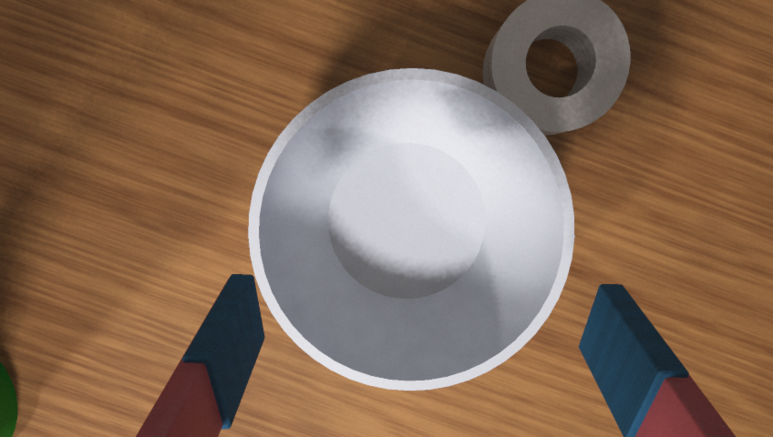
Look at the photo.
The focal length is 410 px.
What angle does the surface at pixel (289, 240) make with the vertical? 25 deg.
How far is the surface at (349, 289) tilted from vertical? 36 deg.
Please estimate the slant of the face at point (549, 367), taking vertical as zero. 90 deg.
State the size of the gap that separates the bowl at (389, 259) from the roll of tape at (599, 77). 1.7 cm.
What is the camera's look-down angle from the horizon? 84 deg.
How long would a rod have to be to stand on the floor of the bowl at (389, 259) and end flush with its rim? 4.6 cm.
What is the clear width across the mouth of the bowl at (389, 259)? 12.0 cm.
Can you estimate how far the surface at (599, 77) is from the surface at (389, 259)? 13.0 cm.
